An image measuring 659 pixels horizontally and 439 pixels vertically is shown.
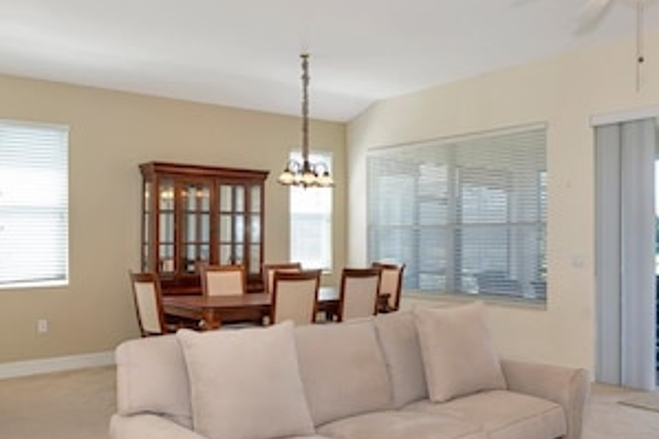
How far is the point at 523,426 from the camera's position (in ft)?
9.70

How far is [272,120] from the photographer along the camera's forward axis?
813 cm

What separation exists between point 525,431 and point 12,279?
5174 mm

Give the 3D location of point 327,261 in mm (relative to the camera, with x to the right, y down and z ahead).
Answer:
(-17, 537, 8583)

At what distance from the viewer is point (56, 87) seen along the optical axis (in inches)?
264

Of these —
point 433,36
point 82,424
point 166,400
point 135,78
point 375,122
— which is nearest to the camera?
point 166,400

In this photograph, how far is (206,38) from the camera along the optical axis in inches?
226

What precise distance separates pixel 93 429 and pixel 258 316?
1375 millimetres

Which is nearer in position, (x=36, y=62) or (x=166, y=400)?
(x=166, y=400)

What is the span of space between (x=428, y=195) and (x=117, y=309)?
353 centimetres

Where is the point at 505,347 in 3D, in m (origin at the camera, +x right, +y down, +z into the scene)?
(1.73, 1.26, 6.58)

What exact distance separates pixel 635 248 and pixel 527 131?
1542 millimetres

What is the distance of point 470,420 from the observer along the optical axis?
116 inches

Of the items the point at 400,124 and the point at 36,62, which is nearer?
the point at 36,62

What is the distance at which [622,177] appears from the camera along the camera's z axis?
5.70 meters

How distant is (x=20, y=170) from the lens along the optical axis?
653 cm

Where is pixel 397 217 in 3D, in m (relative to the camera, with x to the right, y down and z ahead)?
(0.81, -0.02, 8.04)

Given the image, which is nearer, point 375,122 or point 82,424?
point 82,424

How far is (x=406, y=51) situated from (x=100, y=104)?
3.09 meters

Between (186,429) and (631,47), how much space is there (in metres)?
4.83

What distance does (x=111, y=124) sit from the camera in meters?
7.00

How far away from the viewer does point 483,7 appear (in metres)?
5.02

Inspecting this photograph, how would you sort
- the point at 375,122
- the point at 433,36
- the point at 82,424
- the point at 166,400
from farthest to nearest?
1. the point at 375,122
2. the point at 433,36
3. the point at 82,424
4. the point at 166,400
